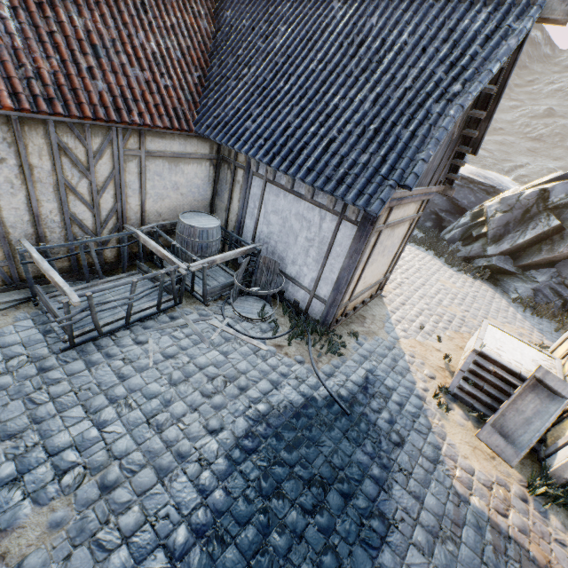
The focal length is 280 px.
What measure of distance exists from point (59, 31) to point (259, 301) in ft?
18.5

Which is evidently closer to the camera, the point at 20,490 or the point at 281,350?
the point at 20,490

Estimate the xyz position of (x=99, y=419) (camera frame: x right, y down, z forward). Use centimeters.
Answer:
(-238, 175, 367)

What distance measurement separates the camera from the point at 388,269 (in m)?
7.45

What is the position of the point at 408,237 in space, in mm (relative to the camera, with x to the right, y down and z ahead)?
(3204, -1197, 7297)

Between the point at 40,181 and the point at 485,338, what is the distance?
8910 millimetres

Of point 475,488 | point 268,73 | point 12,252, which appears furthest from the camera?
point 268,73

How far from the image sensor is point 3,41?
12.8 feet

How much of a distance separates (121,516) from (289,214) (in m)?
5.25

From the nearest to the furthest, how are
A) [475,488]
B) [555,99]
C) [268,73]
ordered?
[475,488] → [268,73] → [555,99]

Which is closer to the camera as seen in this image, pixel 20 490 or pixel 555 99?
pixel 20 490

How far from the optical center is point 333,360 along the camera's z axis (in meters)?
5.57

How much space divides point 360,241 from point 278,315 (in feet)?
7.92

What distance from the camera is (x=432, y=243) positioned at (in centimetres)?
1310

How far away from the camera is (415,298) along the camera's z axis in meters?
8.59

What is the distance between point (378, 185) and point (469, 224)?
37.7ft

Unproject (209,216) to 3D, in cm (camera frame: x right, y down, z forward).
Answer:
(-180, -163, 682)

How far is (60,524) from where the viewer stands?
2791mm

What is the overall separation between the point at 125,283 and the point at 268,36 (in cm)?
584

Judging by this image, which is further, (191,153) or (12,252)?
(191,153)

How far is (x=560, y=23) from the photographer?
4020 millimetres

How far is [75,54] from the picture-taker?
4469 millimetres

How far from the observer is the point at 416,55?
14.6ft
